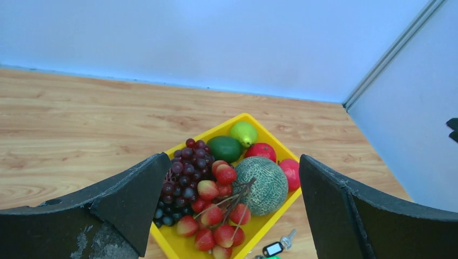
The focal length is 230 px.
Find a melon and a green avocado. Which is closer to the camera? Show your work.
Melon: at (266, 198), depth ≈ 42.9 cm
Green avocado: at (226, 150), depth ≈ 53.3 cm
Depths: 42.9 < 53.3
Closer: melon
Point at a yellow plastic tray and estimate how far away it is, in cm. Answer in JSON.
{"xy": [179, 245], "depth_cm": 41.8}
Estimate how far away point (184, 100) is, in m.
0.69
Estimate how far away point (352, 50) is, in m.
0.81
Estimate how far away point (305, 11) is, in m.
0.66
